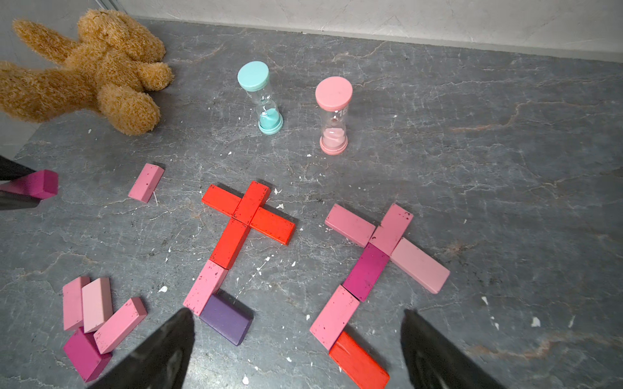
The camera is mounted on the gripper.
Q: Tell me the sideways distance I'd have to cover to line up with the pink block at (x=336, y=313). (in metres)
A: My estimate is 0.040 metres to the right.
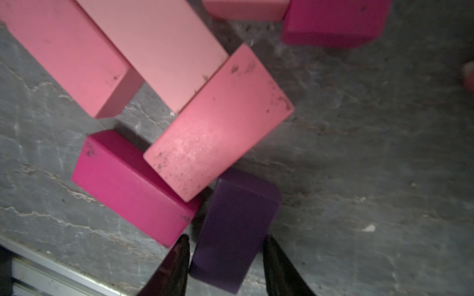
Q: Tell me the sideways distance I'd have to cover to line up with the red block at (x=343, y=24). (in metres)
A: My estimate is 0.036 metres to the right.
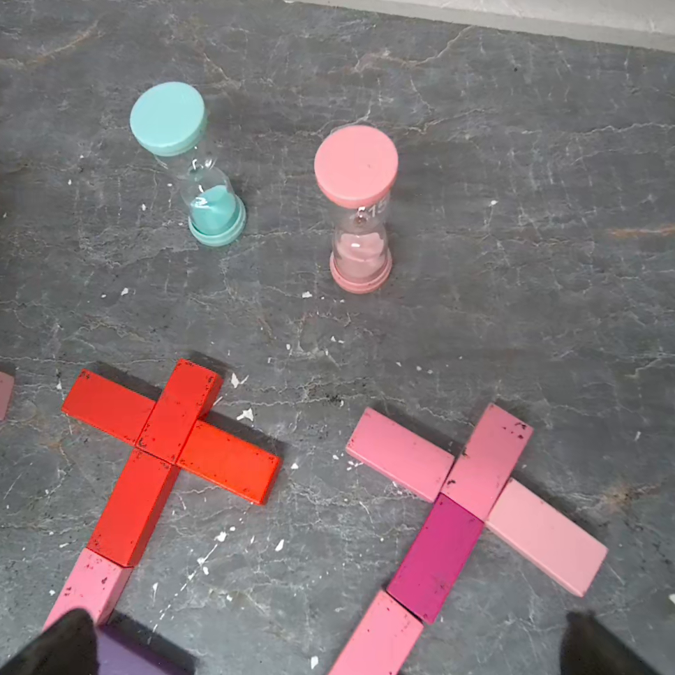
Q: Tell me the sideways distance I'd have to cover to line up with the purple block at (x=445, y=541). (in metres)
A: My estimate is 0.060 metres to the right.
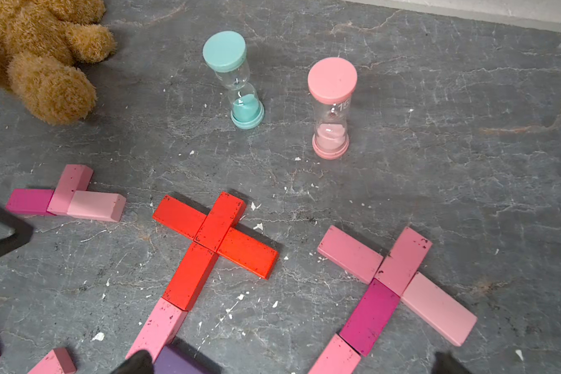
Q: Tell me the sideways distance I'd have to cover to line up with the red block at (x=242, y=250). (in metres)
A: My estimate is 0.058 metres to the left.
